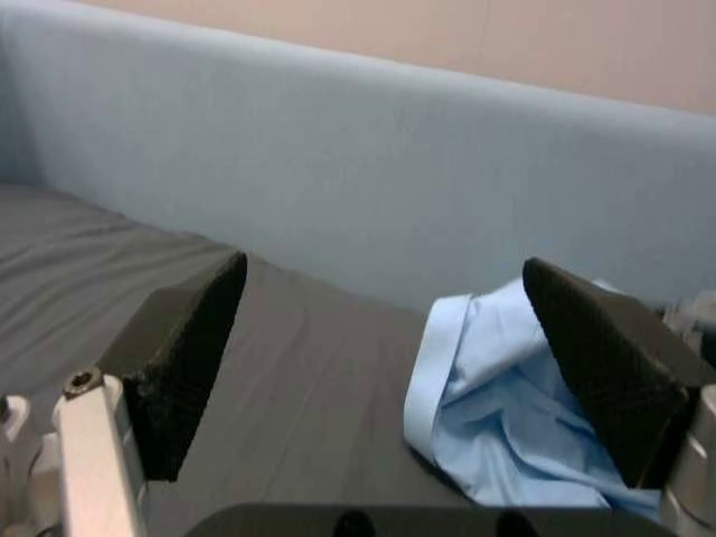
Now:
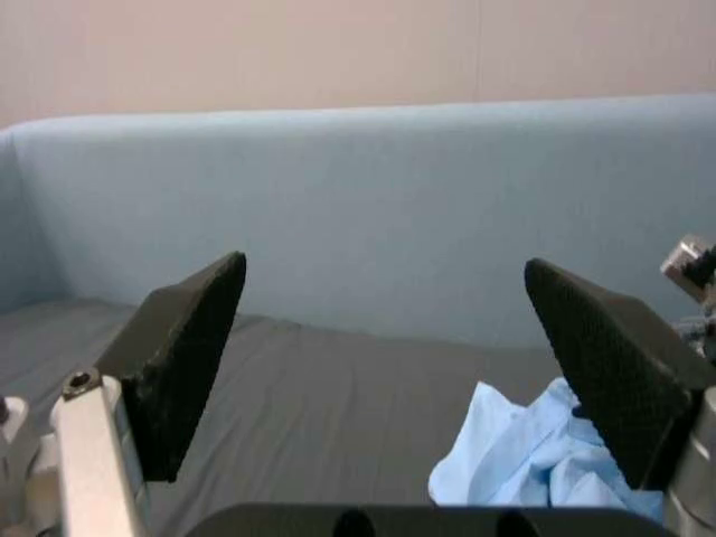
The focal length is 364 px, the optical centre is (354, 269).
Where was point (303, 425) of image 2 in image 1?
[244, 354]
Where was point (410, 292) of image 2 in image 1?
[378, 254]
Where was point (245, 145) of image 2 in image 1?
[230, 65]
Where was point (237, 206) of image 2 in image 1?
[216, 127]
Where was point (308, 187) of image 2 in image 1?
[288, 122]
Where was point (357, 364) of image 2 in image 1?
[314, 311]
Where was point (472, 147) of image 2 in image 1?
[457, 116]
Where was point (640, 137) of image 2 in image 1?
[628, 143]
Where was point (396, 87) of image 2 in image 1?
[398, 47]
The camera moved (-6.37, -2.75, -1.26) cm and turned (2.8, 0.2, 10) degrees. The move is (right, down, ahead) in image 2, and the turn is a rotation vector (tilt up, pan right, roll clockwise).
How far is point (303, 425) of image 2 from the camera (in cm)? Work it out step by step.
Match in image 1: (244, 354)
Lens distortion: small, but non-square pixels can throw off triangulation
Estimated depth ~ 51.4 cm
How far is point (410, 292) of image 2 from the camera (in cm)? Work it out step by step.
Match in image 1: (378, 254)
Lens distortion: small
Corrected for the turn = (378, 254) rotated by (-2.8, -0.2, -10) degrees = (375, 268)
Shift in x = 375 - 410 = -35 px
Pixels from centre = 375 - 354 = 21 px
Depth = (focal length * move right - pixels from centre * move ahead) / shift = (364 * (-6.37) - 21 * (-1.26)) / (-35) = (-2318.68 - (-26.46)) / (-35) = -2292.22 / (-35) = 65.5 cm
